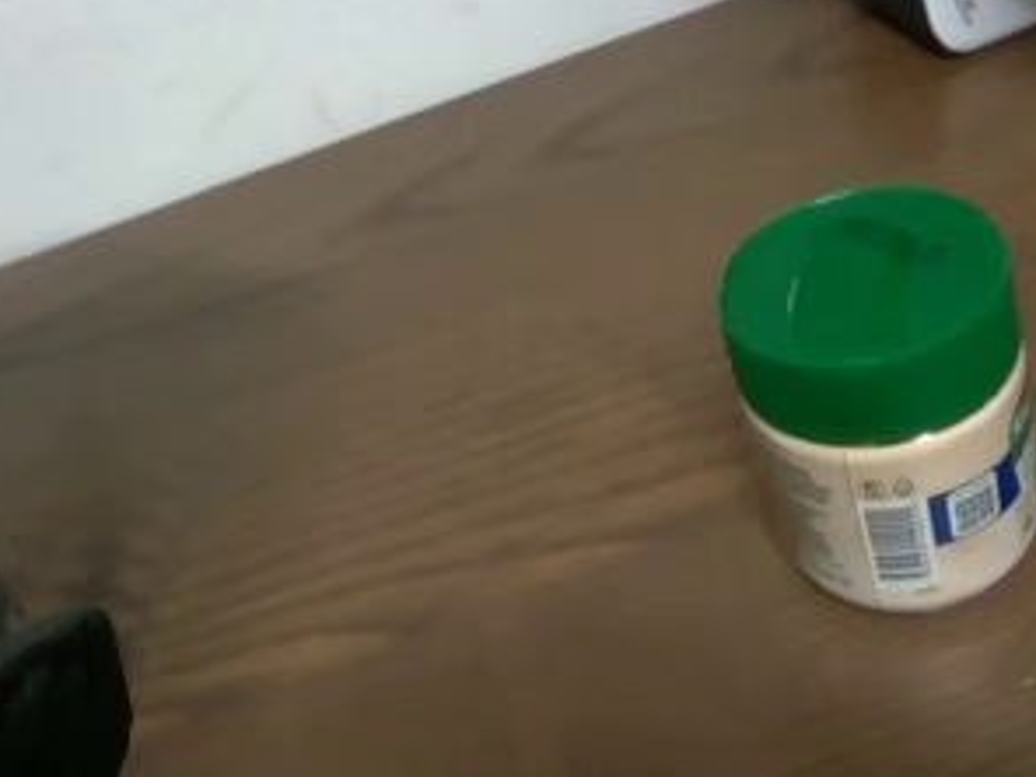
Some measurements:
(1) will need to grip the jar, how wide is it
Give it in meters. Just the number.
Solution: 0.061
